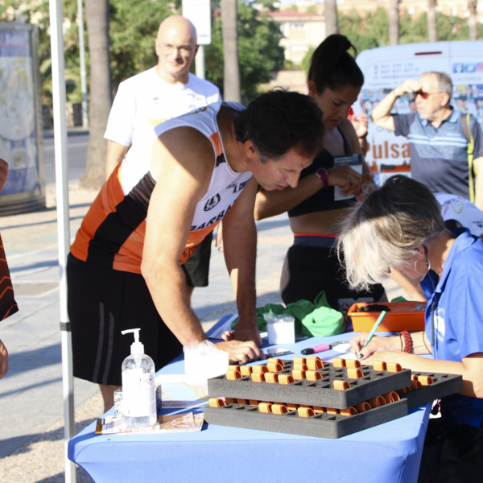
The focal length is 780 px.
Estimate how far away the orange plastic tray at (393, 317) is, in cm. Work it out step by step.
Endpoints: (347, 315), (425, 313)
True size ≈ 27.6 cm
Apparent size = sqrt((425 - 347)^2 + (315 - 313)^2) = 78 px
Distance = focal length * true size / apparent size = 780 * 27.6 / 78 = 276.0 cm
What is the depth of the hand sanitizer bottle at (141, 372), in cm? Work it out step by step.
Endpoints: (138, 328), (138, 428)
True size ≈ 24.0 cm
Apparent size = 428 - 328 = 100 px
Distance = focal length * true size / apparent size = 780 * 24.0 / 100 = 187.2 cm
